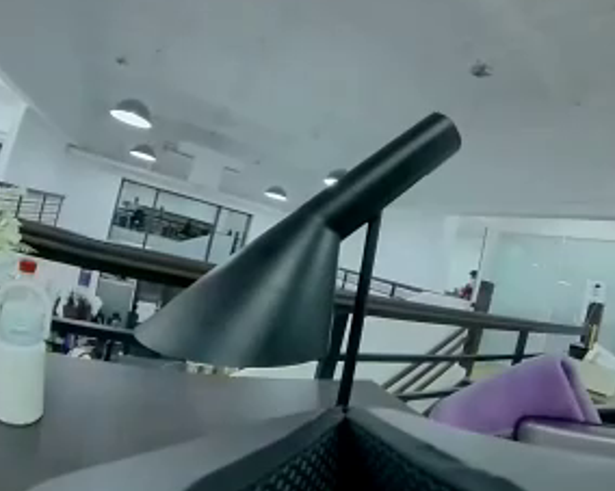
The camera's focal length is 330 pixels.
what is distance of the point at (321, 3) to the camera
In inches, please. 106.7 inches
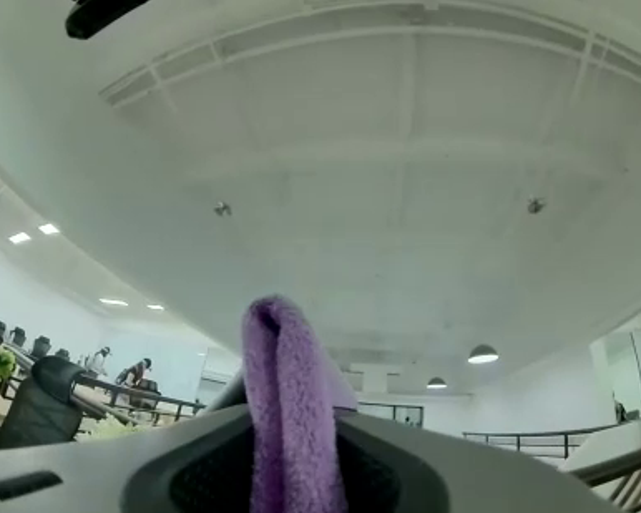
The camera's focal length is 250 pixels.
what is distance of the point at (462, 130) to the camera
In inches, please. 85.9 inches
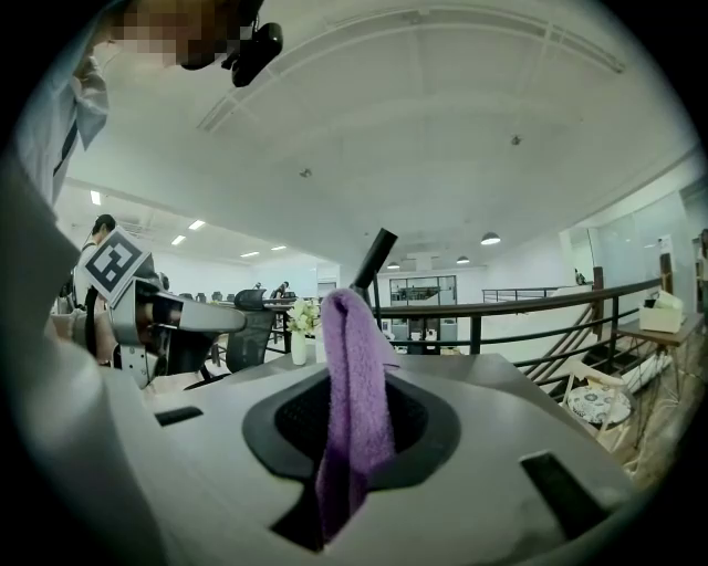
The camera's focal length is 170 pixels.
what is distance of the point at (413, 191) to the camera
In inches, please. 133.3 inches
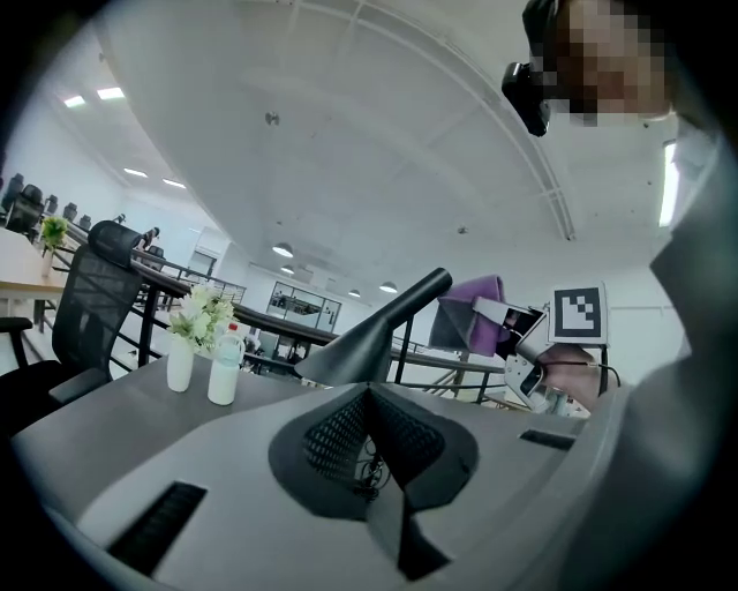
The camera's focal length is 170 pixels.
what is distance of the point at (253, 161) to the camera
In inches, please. 91.9 inches
